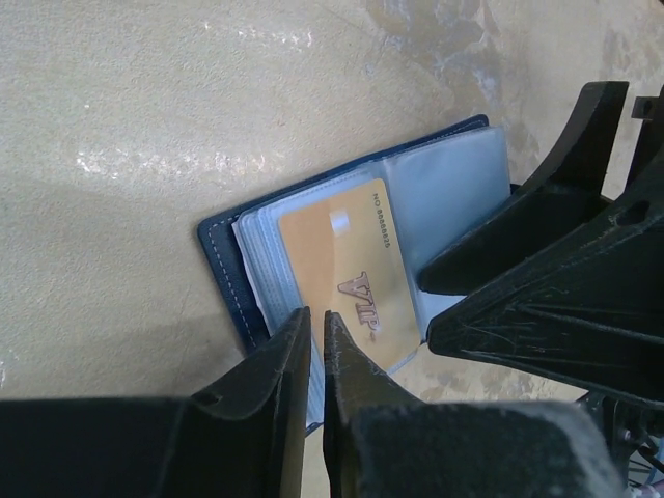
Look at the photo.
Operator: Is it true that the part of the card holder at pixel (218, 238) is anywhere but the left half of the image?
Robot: No
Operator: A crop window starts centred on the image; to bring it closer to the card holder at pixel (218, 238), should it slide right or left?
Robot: Left
